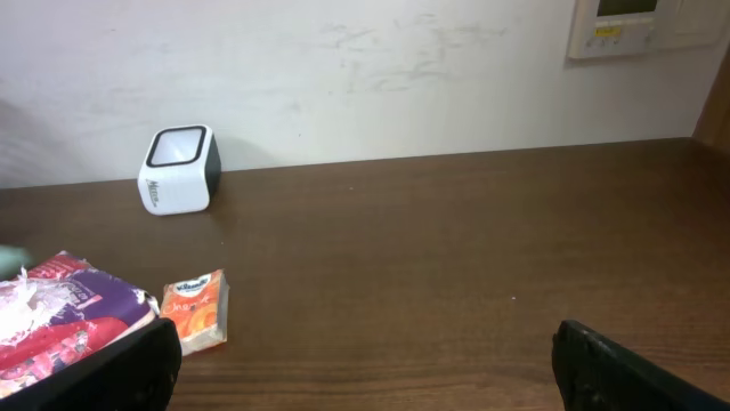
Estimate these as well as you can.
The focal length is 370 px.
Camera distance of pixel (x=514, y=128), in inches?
Maybe 24.3in.
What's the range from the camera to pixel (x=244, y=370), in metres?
0.287m, roughly.
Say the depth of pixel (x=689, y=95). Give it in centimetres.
I'd estimate 59.9cm.
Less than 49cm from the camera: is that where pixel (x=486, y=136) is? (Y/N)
N
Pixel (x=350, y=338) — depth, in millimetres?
It's 307mm away.
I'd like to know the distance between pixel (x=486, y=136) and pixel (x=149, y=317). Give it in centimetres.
Roughly 54.2cm.
